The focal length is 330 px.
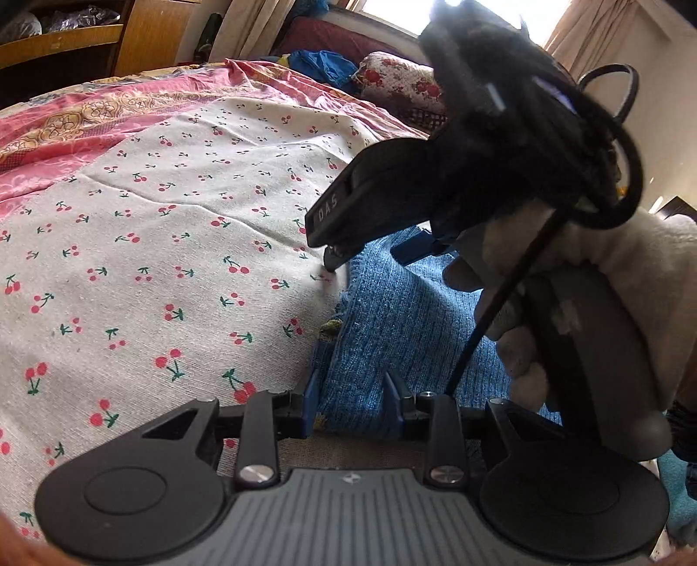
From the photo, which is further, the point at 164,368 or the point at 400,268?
the point at 400,268

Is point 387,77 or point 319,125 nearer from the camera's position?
point 319,125

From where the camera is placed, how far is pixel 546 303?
3.92 inches

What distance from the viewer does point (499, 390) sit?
17.5 cm

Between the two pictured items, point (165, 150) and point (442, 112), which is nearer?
point (165, 150)

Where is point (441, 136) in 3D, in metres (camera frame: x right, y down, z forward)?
(0.033, -0.061, 0.105)

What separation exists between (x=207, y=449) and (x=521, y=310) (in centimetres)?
11.8

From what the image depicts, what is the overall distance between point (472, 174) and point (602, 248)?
0.050m

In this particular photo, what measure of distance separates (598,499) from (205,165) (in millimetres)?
355

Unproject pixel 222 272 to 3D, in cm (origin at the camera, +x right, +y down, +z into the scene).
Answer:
(-8.1, -1.9, 19.2)

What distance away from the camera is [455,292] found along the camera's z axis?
238mm

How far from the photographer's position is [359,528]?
0.151 ft

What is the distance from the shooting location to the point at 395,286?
20.9 cm

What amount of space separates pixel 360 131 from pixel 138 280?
43.5cm

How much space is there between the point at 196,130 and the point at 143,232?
21.2 centimetres

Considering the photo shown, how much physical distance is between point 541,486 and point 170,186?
0.998ft

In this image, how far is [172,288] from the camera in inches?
6.58

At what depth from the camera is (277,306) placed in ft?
0.616

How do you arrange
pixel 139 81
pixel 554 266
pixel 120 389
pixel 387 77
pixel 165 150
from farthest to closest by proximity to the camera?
1. pixel 387 77
2. pixel 139 81
3. pixel 165 150
4. pixel 120 389
5. pixel 554 266

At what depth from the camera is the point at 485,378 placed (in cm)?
17.8

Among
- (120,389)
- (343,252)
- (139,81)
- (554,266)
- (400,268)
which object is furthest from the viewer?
(139,81)

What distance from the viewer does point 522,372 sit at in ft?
0.375

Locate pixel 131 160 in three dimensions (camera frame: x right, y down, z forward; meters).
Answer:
(-0.214, -0.139, 0.239)
